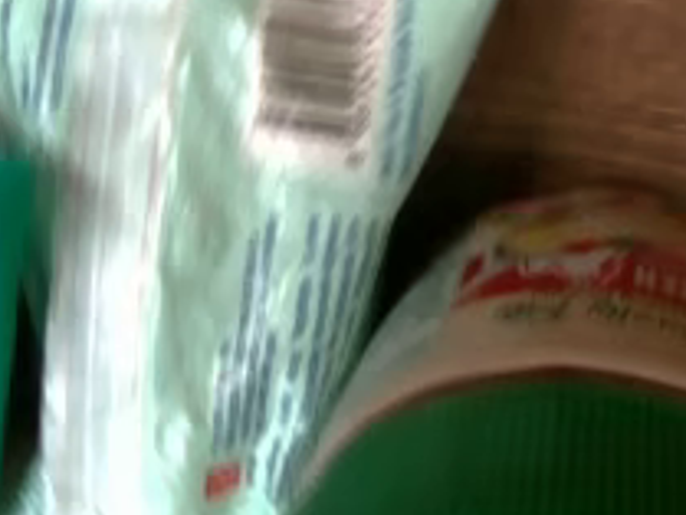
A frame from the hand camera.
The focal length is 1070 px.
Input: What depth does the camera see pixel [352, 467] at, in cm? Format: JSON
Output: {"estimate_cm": 9.8}
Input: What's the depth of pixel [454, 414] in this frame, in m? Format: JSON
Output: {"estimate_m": 0.096}
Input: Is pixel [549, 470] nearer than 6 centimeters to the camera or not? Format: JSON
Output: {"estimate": false}
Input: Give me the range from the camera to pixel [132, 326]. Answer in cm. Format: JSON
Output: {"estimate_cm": 13.7}
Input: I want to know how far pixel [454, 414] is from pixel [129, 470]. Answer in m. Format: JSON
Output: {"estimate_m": 0.063}
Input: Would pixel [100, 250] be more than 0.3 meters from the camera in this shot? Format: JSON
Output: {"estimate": false}
